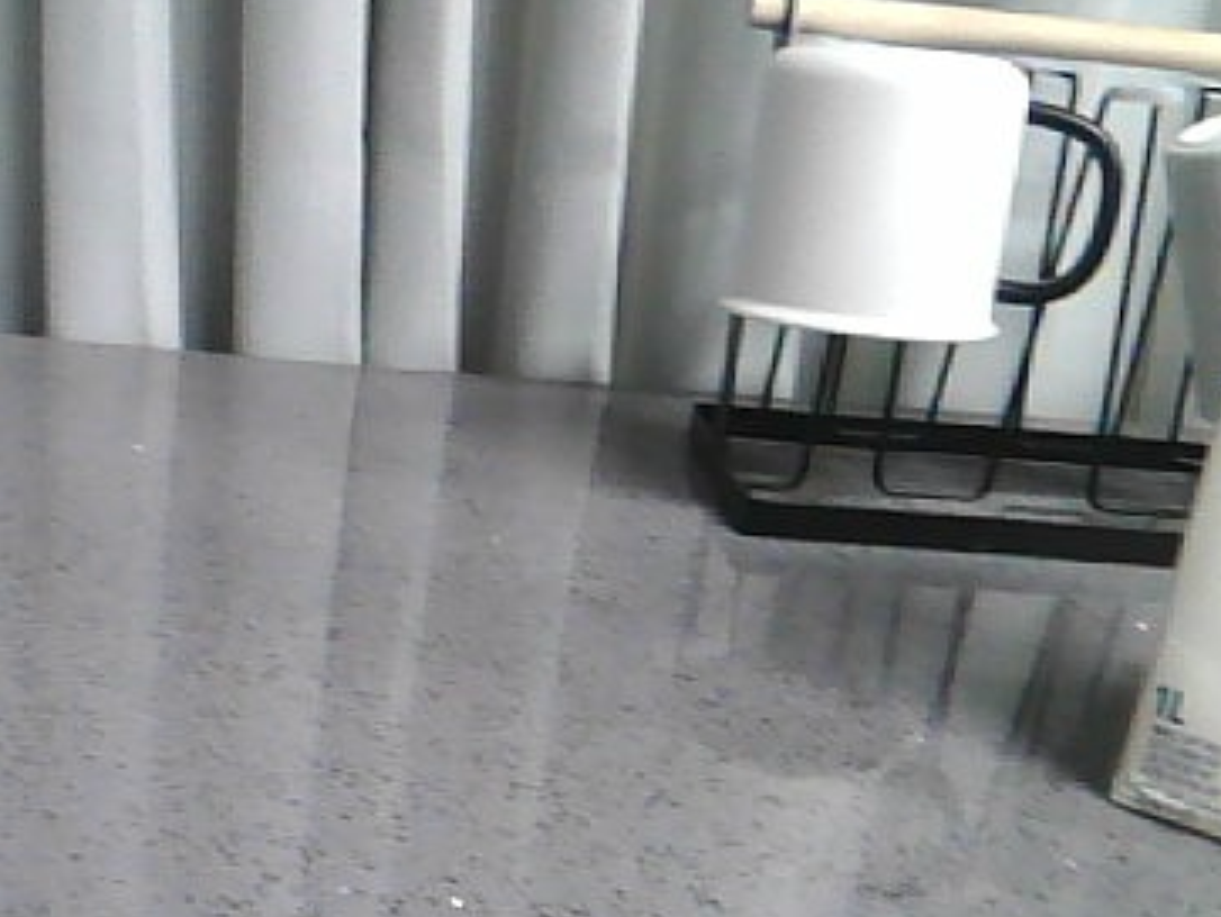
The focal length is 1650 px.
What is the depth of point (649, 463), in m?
0.664
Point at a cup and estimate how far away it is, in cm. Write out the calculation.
Pixel: (885, 143)
Edge pixels: (909, 340), (950, 53)
Span in the image = √((950 − 909)² + (340 − 53)²) = 290 px
Real span ≈ 8.8 cm
Depth = focal length × real span ÷ span in the image = 1650 × 8.8 ÷ 290 = 50.1 cm
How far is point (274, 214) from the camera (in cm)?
73.5
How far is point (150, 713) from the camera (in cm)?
41.6
